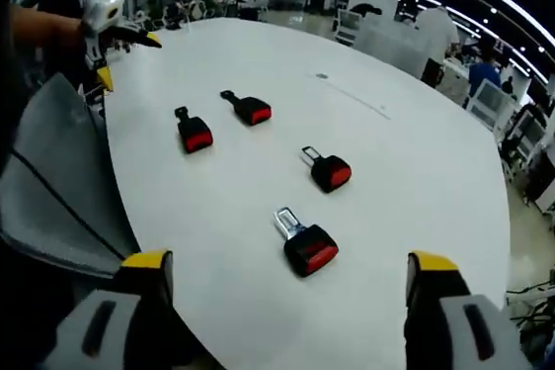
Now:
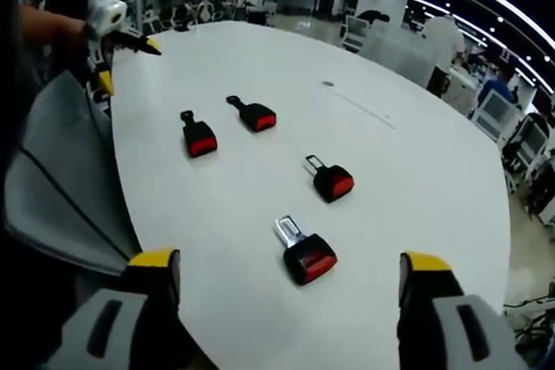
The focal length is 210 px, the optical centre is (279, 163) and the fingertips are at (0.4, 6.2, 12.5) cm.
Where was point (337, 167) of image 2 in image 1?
[334, 157]
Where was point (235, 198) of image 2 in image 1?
[233, 192]
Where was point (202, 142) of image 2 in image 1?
[198, 138]
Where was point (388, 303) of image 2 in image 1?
[394, 295]
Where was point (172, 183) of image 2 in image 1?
[168, 179]
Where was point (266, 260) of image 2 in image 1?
[266, 254]
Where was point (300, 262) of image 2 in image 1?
[300, 253]
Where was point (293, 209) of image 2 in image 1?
[291, 200]
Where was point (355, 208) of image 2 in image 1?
[353, 198]
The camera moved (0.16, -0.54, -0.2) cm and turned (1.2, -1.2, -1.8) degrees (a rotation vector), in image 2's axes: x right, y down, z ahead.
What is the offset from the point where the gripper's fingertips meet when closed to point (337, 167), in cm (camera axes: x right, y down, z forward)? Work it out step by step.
Same point in image 1: (334, 157)
Lens distortion: small
Without the rotation = (334, 157) rotated by (-1.2, 1.2, 1.8) degrees = (339, 163)
Shift in y = 163 − 167 = -4 px, too small to triangulate
Depth by eye ≈ 31.1 cm
Right of the camera ≈ 8.8 cm
Down from the camera ≈ 0.7 cm
From the fingertips = (right, down, depth) − fingertips = (8.8, 0.7, 31.1) − (0.4, 6.2, 12.5) = (8.4, -5.5, 18.6) cm
Is that point where the fingertips would close? no
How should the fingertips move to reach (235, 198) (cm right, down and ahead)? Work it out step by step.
Same point in image 1: (233, 192)
Lens distortion: small
Without the rotation = (233, 192) rotated by (-1.2, 1.2, 1.8) degrees = (237, 195)
Shift in y = 195 − 198 = -3 px, too small to triangulate
Depth by eye ≈ 28.8 cm
Right of the camera ≈ -6.2 cm
Down from the camera ≈ 5.0 cm
From the fingertips = (right, down, depth) − fingertips = (-6.2, 5.0, 28.8) − (0.4, 6.2, 12.5) = (-6.6, -1.2, 16.3) cm
Is that point where the fingertips would close? no
